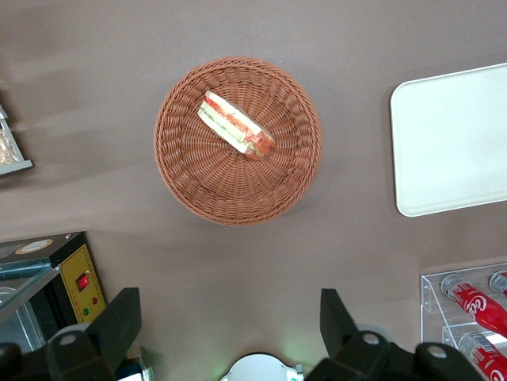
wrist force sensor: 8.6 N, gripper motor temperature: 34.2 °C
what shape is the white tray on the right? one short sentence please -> it's a rectangle with rounded corners.
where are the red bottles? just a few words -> in the clear container
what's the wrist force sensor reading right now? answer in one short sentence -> the wrist force sensor reads 8.6 N.
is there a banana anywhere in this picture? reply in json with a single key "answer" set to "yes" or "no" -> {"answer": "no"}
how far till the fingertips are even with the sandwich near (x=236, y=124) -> Around 335 millimetres to go.
